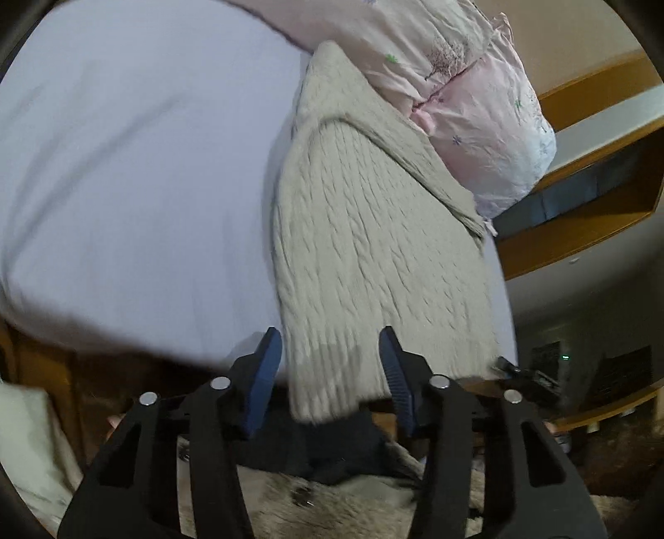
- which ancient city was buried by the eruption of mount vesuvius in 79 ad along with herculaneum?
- pompeii was buried by that eruption.
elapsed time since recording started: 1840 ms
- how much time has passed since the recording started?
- 1840 ms have passed since the recording started.
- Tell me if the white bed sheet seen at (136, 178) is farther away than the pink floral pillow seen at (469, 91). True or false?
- false
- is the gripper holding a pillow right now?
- no, it isn't
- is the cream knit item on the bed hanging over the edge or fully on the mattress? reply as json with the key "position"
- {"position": "hanging over the edge"}
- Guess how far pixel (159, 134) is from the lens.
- 11.9 cm
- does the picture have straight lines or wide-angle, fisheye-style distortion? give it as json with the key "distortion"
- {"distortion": "wide-angle fisheye-style"}
